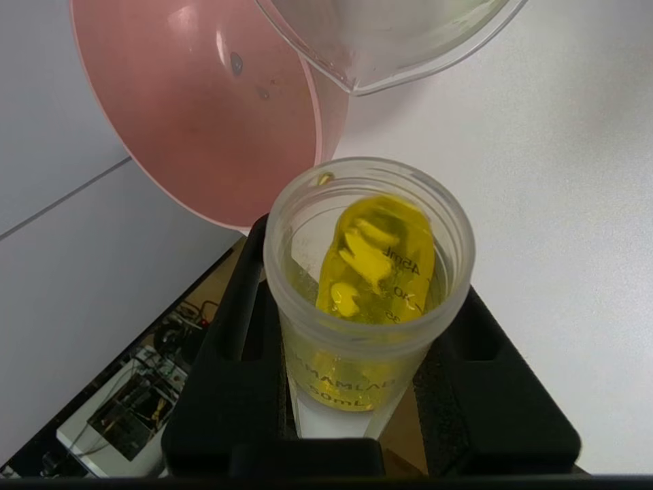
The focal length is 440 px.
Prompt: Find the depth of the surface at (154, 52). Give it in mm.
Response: 243 millimeters.

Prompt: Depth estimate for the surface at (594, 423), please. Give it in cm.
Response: 30.9 centimeters.

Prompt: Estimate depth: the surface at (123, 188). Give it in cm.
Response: 42.4 centimeters.

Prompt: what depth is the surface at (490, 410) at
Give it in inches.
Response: 2.8 inches.

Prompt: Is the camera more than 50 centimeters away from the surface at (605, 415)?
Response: No.

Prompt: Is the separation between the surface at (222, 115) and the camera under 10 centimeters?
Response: No.

